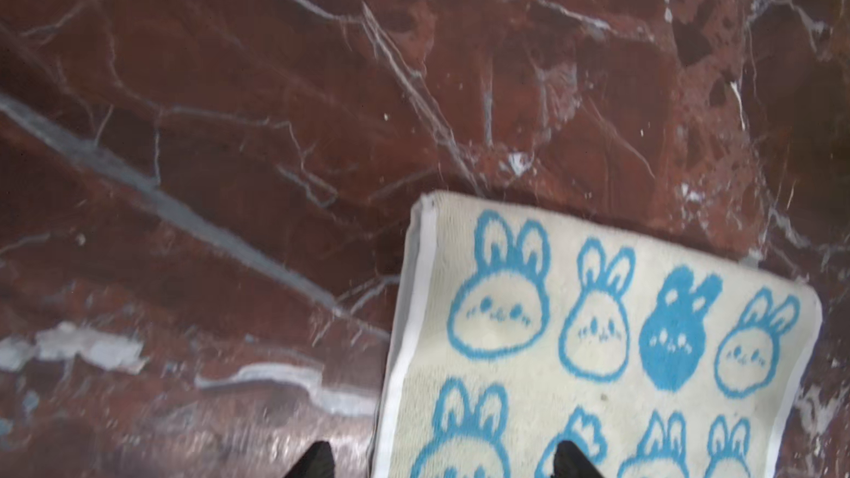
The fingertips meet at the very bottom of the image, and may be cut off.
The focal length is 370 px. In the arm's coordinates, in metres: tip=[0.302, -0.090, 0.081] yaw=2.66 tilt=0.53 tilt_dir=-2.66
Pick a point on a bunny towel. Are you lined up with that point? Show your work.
Bunny towel: pixel (596, 336)
Spot straight below the gripper: (388, 372)
Gap right in the picture ≈ 0.109 m
Gap up in the picture ≈ 0.007 m
Picture right, in the arm's axes = (cos(yaw), sin(yaw)) = (cos(2.66), sin(2.66)) = (-0.886, 0.463)
Picture up, in the arm's axes = (-sin(yaw), cos(yaw)) = (-0.463, -0.886)
Move = gap right × picture right + gap up × picture up = 0.109 × (-0.886, 0.463) + 0.007 × (-0.463, -0.886) = (-0.100, 0.044) m
Goal = tip + move = (0.302, -0.090) + (-0.100, 0.044) = (0.202, -0.046) m
Distance to move = √((-0.100)² + 0.044²) = 0.109 m
Lined up (within 0.02 m)? 0.109 ≥ 0.02, so no
